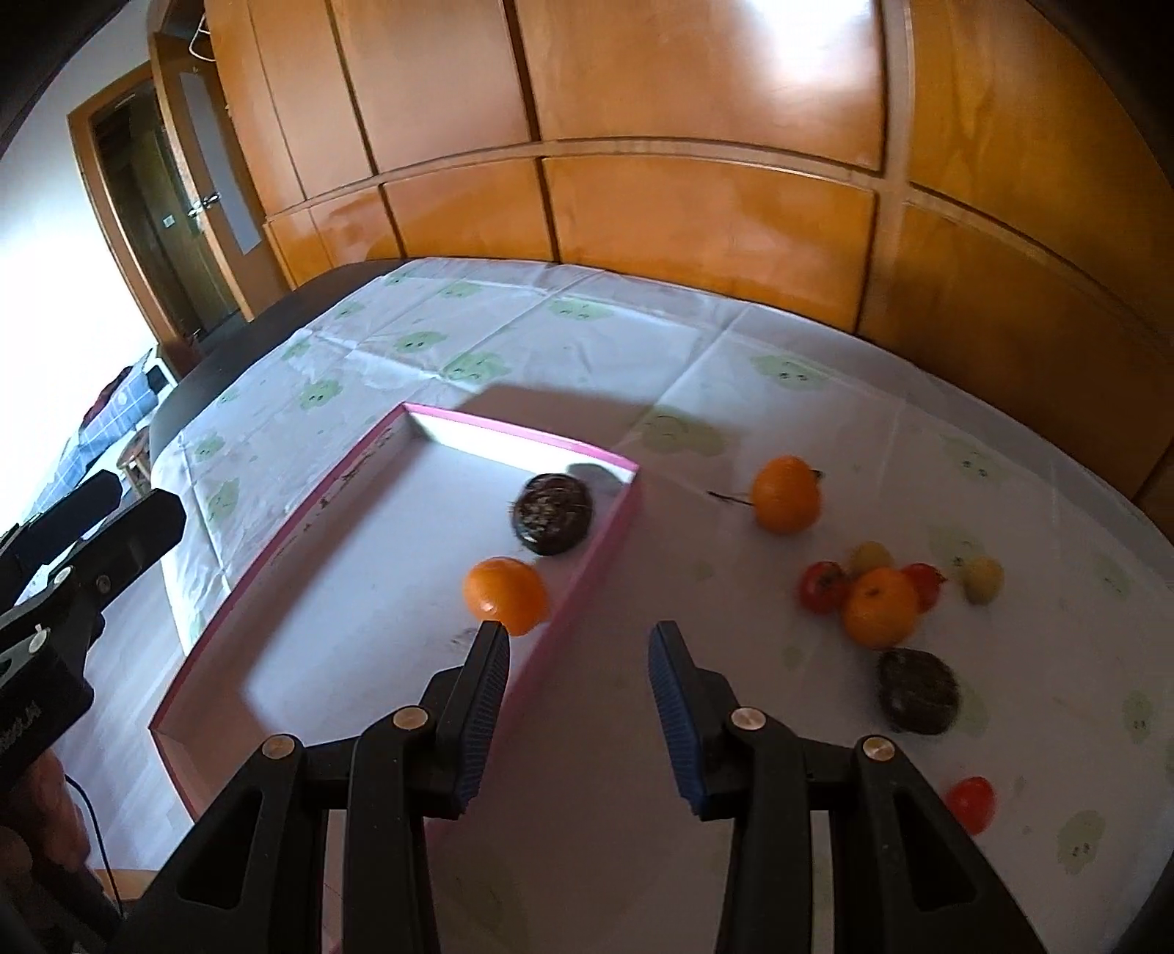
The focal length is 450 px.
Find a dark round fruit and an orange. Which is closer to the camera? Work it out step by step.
Dark round fruit: pixel (552, 511), depth: about 22.4 cm
Orange: pixel (503, 588), depth: about 19.6 cm
Comparison: 19.6 < 22.4
Closer to the camera: orange
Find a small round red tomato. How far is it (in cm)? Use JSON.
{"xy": [825, 584], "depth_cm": 18.8}
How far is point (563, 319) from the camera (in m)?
0.40
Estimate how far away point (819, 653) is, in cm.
18.8
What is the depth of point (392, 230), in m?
0.65
